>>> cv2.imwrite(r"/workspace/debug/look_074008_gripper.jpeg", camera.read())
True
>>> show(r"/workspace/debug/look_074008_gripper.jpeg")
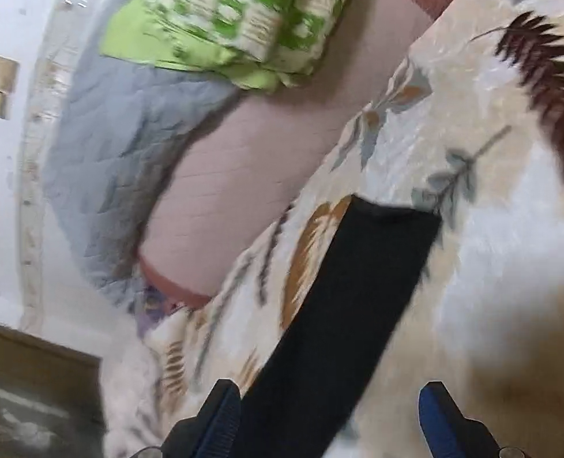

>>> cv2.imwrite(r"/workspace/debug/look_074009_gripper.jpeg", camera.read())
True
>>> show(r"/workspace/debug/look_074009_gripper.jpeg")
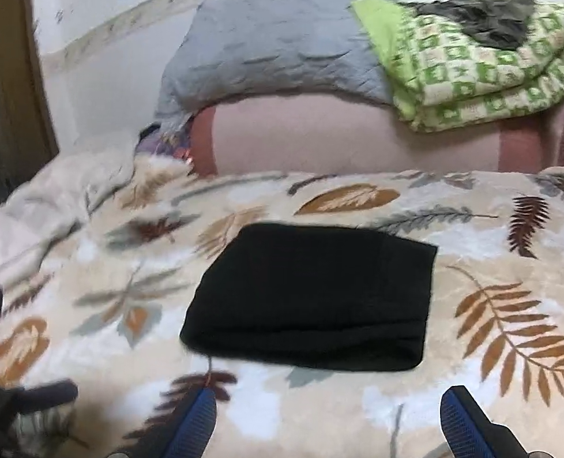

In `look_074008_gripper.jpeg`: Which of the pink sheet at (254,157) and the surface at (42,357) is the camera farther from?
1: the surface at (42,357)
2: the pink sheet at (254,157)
1
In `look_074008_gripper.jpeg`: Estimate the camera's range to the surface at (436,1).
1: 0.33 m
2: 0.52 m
1
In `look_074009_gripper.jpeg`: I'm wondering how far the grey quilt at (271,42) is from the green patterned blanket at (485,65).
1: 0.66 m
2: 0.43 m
2
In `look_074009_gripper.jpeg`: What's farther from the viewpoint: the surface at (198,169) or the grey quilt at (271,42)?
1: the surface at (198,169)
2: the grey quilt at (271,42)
1
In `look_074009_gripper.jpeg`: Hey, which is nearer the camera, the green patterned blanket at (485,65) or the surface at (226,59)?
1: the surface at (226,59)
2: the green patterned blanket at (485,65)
2
